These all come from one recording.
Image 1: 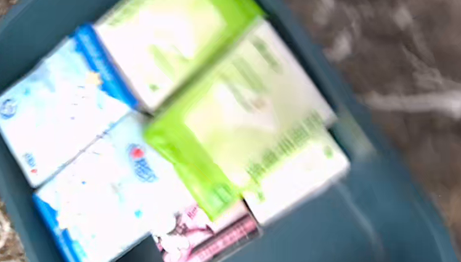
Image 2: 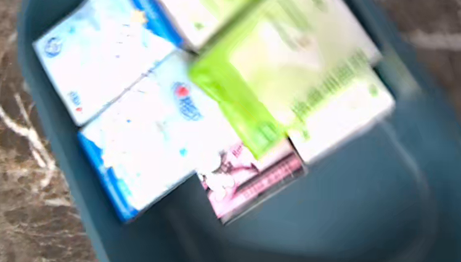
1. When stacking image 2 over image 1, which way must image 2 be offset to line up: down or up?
down
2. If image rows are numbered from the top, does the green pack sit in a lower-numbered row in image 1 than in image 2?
no
